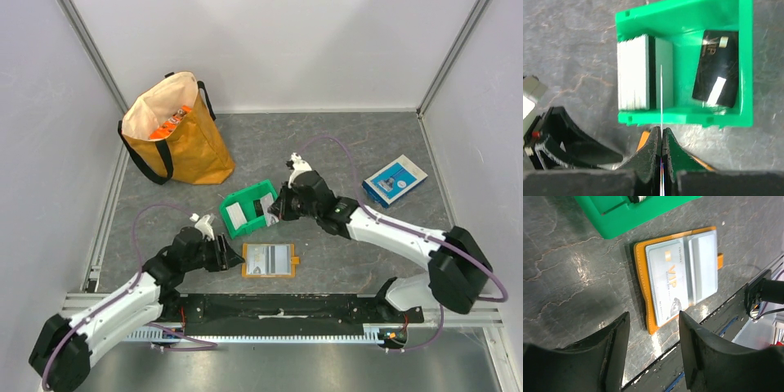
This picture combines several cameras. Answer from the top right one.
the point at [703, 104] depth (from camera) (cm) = 26.5
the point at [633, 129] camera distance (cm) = 32.6
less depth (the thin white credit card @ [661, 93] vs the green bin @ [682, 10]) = green bin
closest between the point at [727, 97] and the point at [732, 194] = point at [732, 194]
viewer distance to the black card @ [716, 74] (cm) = 25.3
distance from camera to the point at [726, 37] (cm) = 24.5
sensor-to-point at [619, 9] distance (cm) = 33.7
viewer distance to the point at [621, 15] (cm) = 23.2
